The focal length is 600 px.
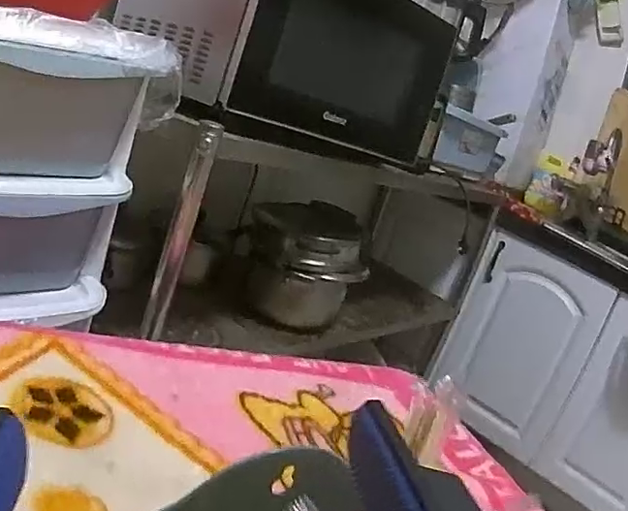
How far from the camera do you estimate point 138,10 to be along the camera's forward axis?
2.866 ft

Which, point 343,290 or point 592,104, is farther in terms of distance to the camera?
point 592,104

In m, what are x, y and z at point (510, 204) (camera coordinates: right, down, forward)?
(0.580, -0.149, 1.685)

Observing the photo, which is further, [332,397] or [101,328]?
[101,328]

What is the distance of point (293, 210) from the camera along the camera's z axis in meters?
1.214

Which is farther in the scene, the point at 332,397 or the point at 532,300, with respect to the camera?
the point at 532,300

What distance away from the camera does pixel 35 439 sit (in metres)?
0.409

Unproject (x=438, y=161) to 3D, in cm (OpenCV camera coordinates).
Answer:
(31.0, -22.7, 143.5)

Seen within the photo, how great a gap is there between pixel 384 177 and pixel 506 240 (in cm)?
74.3

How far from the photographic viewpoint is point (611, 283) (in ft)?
4.985

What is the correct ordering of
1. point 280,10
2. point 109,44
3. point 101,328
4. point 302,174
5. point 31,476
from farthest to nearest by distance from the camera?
point 302,174 > point 101,328 > point 280,10 > point 109,44 > point 31,476

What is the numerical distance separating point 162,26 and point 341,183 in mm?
940

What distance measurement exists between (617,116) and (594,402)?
102.7 cm

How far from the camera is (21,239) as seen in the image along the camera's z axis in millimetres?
652

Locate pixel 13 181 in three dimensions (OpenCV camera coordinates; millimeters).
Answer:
(-321, -83, 584)

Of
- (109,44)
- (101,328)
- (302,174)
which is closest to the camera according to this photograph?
(109,44)

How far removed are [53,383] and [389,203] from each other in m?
1.527

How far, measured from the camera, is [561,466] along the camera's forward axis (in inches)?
63.25

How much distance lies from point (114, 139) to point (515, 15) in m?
1.679

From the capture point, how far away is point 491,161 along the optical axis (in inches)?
66.75

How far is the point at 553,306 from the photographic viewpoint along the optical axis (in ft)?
5.309

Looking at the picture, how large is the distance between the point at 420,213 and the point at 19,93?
1452mm

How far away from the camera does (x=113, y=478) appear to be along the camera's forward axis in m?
0.407
